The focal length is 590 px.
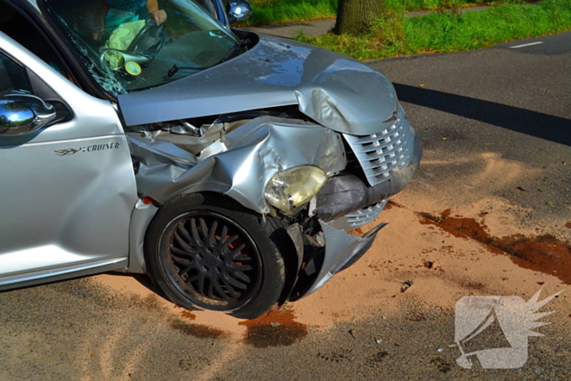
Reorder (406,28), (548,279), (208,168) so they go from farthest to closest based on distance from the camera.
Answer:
(406,28) > (548,279) > (208,168)

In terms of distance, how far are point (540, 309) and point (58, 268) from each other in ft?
9.62

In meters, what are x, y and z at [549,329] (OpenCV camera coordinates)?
(1.52, 0.80, 3.41)

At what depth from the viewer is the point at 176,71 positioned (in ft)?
12.8

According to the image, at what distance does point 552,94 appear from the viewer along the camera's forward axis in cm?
793

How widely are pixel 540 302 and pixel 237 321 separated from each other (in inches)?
74.0

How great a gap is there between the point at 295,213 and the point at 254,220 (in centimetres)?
24

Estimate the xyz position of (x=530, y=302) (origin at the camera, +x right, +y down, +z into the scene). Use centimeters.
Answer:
(152, 69, 367)

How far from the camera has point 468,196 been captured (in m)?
5.13

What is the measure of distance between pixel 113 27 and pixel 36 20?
543 millimetres

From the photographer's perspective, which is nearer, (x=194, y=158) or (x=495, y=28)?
(x=194, y=158)

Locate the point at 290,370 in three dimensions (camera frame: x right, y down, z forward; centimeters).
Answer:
(3, 98, 323)

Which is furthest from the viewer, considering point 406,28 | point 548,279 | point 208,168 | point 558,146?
point 406,28

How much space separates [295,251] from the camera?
3.32 metres

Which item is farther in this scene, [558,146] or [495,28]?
[495,28]

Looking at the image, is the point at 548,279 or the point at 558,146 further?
the point at 558,146

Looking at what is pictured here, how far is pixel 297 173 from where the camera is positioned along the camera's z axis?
11.0ft

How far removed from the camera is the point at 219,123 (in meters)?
3.52

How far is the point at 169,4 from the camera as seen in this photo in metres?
4.61

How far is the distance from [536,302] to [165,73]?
2.76 m

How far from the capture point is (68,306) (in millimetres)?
3937

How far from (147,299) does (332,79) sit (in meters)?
1.90

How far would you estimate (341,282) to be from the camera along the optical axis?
4021 mm
